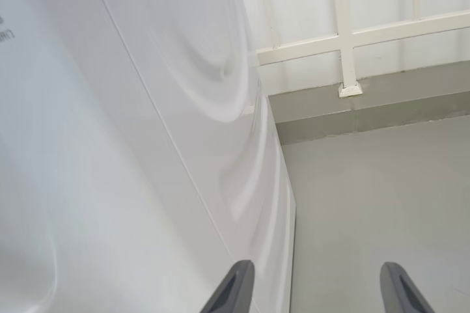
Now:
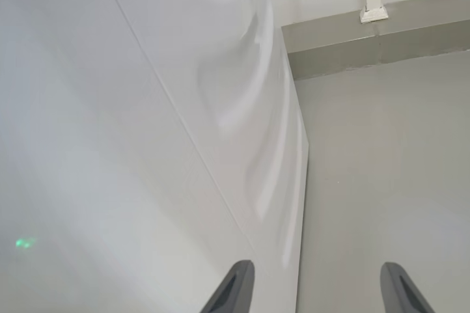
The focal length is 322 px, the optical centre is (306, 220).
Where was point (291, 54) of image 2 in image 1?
[279, 124]
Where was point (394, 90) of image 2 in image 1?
[369, 155]
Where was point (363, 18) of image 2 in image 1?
[341, 93]
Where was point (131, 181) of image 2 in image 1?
[184, 262]
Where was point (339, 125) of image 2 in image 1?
[322, 186]
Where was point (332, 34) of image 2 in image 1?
[315, 106]
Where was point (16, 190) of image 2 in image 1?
[101, 267]
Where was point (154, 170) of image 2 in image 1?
[197, 253]
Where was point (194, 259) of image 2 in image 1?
hidden
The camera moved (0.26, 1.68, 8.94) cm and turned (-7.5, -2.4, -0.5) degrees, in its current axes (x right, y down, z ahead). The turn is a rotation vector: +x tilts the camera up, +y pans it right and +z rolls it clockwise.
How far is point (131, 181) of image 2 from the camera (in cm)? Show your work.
Match in image 1: (184, 262)
Lens distortion: small
Corrected for the turn = (184, 262) rotated by (7.5, 2.4, 0.5) degrees = (200, 218)
Shift in x = 200 - 131 = 69 px
Pixels from centre = 200 - 306 = -106 px
Depth = (focal length · move right - pixels from centre · move ahead) / shift = (322 · 0.26 - (-106) · 8.94) / 69 = (83.72 - (-947.64)) / 69 = 1031.36 / 69 = 14.9 cm
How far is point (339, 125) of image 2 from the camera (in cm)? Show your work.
Match in image 1: (322, 186)
Lens distortion: small
Corrected for the turn = (322, 186) rotated by (7.5, 2.4, 0.5) degrees = (337, 143)
Shift in y = 143 - 125 = 18 px
Pixels from centre = 143 - 220 = -77 px
Depth = (focal length · move down - pixels from centre · move ahead) / shift = (322 · 1.68 - (-77) · 8.94) / 18 = (540.96 - (-688.38)) / 18 = 1229.34 / 18 = 68.3 cm
